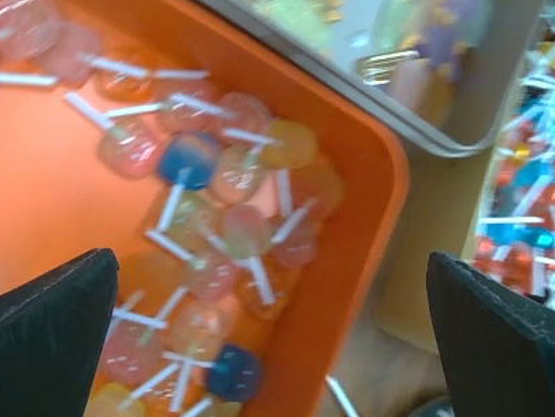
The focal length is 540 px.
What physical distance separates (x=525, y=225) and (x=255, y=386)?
157 millimetres

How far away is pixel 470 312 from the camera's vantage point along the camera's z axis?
11.3 cm

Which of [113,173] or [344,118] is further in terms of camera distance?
[113,173]

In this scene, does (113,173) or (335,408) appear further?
(335,408)

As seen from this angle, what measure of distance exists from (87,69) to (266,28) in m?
0.07

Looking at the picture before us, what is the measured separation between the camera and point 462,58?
25.1cm

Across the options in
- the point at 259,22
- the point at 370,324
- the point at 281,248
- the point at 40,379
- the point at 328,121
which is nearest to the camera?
the point at 40,379

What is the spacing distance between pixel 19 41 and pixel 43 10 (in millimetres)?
14

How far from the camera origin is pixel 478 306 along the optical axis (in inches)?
4.24

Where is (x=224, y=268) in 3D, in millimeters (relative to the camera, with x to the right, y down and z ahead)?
(-21, 24, 217)

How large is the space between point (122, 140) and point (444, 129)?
14.4cm

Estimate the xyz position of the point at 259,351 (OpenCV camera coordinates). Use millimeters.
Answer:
(-7, 60, 228)

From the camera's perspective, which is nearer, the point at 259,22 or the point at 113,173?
the point at 259,22

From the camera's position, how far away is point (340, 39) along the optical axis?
0.767 feet

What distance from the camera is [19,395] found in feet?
0.33

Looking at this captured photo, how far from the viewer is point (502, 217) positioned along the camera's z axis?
0.26 m

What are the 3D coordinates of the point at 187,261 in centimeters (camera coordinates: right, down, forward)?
(-3.5, 2.0, 21.3)

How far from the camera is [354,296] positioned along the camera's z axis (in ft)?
0.60

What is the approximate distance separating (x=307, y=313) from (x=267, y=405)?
0.04 metres

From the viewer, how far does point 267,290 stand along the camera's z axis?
0.718 feet

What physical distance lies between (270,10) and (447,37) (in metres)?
0.09

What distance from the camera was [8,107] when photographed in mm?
192

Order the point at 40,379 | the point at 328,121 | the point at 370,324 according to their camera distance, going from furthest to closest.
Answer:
the point at 370,324
the point at 328,121
the point at 40,379
